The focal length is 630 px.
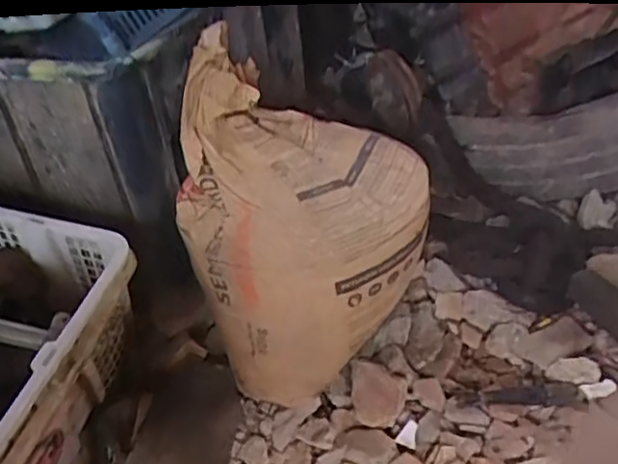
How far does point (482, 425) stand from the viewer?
737 millimetres

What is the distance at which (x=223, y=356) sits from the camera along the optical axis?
81.9 cm

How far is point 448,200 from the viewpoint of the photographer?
985mm

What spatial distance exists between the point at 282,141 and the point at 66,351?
37.2 cm

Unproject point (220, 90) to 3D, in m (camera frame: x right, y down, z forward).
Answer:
(-0.115, -0.184, 0.825)

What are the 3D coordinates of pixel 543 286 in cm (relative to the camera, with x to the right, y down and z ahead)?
(31.5, 7.3, 84.9)

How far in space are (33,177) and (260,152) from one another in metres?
0.302

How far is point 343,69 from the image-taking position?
126.5 centimetres

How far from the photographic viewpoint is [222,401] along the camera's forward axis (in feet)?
2.604

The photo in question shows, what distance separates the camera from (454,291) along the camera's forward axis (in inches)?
33.31

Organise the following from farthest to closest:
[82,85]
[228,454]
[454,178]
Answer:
[454,178], [228,454], [82,85]

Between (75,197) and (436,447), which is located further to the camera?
(75,197)

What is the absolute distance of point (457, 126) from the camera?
927mm

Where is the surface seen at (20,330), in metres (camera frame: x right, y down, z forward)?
(-0.294, 0.101, 0.645)

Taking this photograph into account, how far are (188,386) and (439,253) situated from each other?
0.395 metres

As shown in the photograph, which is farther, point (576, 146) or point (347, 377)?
point (576, 146)

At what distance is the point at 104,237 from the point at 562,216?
634 millimetres

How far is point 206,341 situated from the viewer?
0.875 meters

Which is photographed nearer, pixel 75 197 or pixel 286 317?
pixel 286 317

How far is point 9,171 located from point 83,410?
1.114 feet

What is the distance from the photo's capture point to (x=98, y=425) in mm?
772

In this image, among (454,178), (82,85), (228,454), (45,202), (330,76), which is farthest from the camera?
(330,76)

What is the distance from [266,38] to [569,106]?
47.4cm
